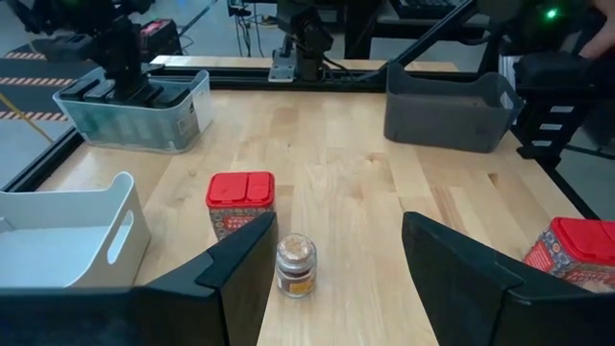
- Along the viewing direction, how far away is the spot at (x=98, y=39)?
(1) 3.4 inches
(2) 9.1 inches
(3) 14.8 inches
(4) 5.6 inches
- (3)
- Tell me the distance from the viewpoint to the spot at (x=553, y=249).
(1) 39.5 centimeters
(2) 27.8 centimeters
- (2)
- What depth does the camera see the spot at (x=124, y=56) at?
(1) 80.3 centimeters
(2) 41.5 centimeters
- (2)
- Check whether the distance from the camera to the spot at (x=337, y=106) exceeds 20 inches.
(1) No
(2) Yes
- (2)
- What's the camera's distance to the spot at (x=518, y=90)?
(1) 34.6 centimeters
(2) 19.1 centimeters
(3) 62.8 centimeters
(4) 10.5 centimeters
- (3)
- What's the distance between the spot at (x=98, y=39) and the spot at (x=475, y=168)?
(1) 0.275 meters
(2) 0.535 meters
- (2)
